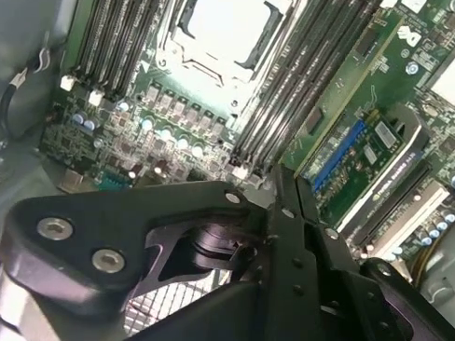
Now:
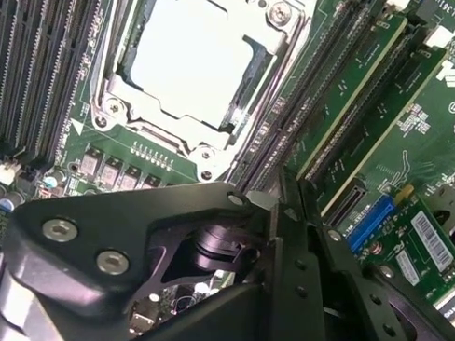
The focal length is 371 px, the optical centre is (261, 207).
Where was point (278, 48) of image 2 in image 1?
[287, 10]
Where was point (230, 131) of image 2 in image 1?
[253, 69]
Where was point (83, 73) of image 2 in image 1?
[153, 27]
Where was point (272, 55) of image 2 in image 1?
[283, 14]
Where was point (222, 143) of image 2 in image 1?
[247, 78]
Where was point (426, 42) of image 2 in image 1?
[381, 5]
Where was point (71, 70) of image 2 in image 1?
[146, 25]
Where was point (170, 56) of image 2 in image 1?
[215, 14]
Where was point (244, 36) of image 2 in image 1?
[265, 1]
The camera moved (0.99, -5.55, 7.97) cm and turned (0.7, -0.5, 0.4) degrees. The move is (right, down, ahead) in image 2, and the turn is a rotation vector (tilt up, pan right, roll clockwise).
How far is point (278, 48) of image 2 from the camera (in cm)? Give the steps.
In image 1: (287, 10)
Lens distortion: small
With the camera's turn undone = (287, 10) rotated by (-0.7, 0.5, -0.4) degrees = (289, 15)
Disparity in y = 15 - 48 = -33 px
Pixels from centre = 15 - 207 = -192 px
Depth = (focal length * move down - pixels from centre * move ahead) / disparity = (371 * (-5.55) - (-192) * 7.97) / (-33) = (-2059.05 - (-1530.24)) / (-33) = -528.81 / (-33) = 16.0 cm
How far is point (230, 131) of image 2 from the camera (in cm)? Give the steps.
In image 1: (253, 69)
Lens distortion: small
With the camera's turn undone = (253, 69) rotated by (-0.7, 0.5, -0.4) degrees = (255, 74)
Disparity in y = 74 - 131 = -57 px
Pixels from centre = 74 - 207 = -133 px
Depth = (focal length * move down - pixels from centre * move ahead) / disparity = (371 * (-5.55) - (-133) * 7.97) / (-57) = (-2059.05 - (-1060.01)) / (-57) = -999.04 / (-57) = 17.5 cm
